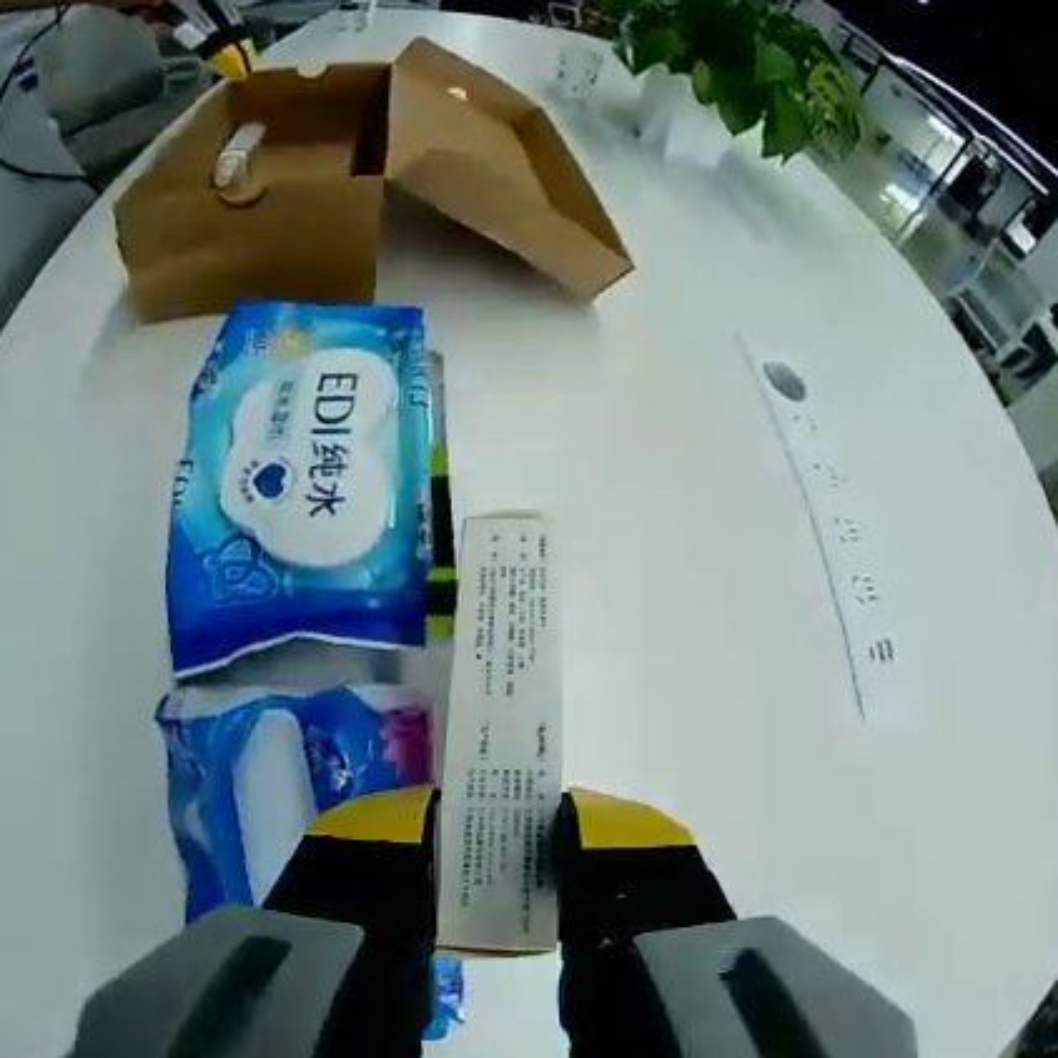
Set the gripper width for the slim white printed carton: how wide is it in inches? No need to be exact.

1

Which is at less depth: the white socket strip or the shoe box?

shoe box

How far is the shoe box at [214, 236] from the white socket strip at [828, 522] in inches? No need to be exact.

16

